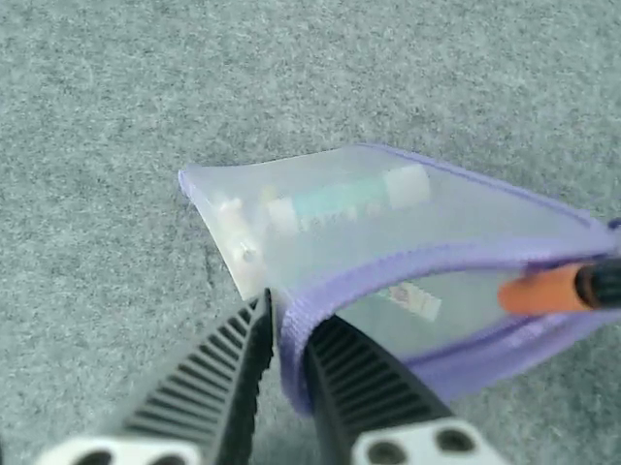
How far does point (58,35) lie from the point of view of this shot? The camera is 30.0 cm from point (58,35).
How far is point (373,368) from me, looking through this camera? Roughly 9.9 cm.
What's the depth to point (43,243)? It's roughly 27.5 cm from the lens.
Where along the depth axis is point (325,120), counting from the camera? Roughly 31.6 cm.
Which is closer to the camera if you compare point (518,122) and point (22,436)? The closer one is point (22,436).
